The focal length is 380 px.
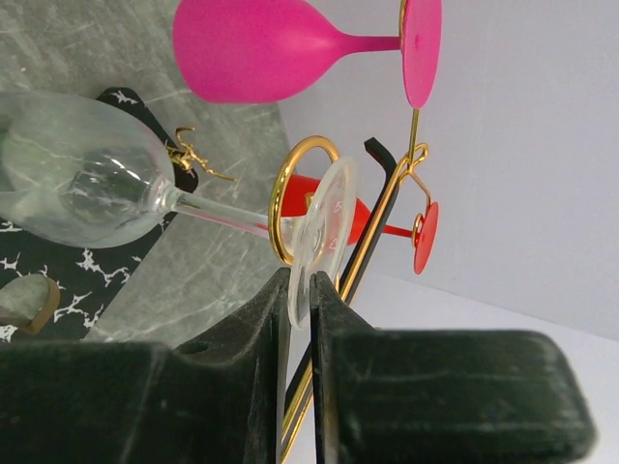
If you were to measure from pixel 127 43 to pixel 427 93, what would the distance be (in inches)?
11.54

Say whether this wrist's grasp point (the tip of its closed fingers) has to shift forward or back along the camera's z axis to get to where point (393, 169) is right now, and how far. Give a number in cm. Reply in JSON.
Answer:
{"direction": "forward", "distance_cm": 14.1}

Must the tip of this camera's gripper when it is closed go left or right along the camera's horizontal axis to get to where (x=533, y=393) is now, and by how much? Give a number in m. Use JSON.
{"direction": "right", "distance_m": 0.021}

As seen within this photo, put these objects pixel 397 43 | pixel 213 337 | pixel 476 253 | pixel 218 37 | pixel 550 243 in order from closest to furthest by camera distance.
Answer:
1. pixel 213 337
2. pixel 397 43
3. pixel 218 37
4. pixel 550 243
5. pixel 476 253

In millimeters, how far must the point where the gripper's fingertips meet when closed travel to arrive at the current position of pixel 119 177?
85

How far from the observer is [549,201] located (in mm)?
468

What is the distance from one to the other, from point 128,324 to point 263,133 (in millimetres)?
315

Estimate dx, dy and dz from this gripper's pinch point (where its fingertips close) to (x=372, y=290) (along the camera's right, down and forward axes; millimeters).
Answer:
(104, 94, 538)

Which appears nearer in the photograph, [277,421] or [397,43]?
[277,421]

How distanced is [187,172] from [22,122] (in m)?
0.294

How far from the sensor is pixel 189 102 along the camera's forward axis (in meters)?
0.438

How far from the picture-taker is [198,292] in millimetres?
520

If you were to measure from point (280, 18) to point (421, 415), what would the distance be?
27.0 centimetres

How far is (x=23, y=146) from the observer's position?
139 mm

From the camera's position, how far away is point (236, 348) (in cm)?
7.2

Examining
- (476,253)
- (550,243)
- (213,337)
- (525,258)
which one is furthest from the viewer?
(476,253)

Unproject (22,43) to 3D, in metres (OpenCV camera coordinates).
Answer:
(-0.229, -0.144, 0.293)

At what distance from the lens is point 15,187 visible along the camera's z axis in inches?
5.44

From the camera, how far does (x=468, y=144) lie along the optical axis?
472 mm

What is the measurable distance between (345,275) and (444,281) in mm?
455

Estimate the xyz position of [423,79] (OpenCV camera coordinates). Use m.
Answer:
(0.067, -0.094, 0.239)

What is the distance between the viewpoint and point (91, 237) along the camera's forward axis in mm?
156

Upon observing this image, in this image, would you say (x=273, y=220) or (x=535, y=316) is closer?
(x=273, y=220)

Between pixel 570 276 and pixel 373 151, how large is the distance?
0.392 m

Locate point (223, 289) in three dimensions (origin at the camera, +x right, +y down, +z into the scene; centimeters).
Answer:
(-13.8, 9.0, 56.5)

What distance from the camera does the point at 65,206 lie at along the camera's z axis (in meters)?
0.144

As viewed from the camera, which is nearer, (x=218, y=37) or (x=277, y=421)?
(x=277, y=421)
